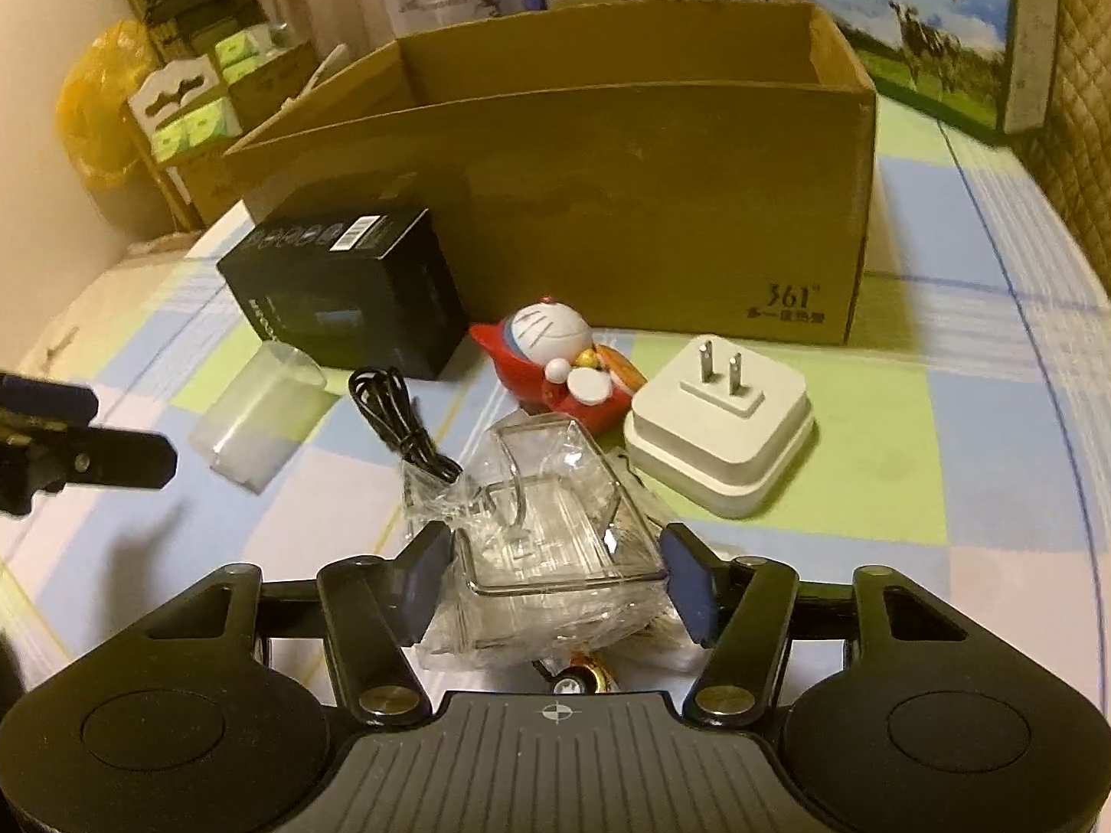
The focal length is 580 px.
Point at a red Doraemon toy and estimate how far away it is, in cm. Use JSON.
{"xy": [547, 357], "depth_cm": 23.3}
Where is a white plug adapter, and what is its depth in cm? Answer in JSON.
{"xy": [720, 423], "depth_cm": 20.3}
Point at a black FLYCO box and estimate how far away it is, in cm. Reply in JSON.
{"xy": [355, 288], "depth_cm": 25.5}
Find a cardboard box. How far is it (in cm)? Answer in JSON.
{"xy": [648, 163], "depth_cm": 21.3}
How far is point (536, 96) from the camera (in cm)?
20.3
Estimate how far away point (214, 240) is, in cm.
50.5
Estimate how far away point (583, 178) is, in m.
0.227
